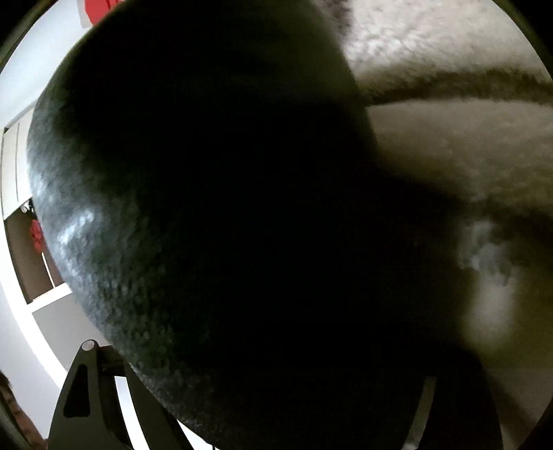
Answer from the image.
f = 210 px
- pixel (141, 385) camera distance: 18.7 cm
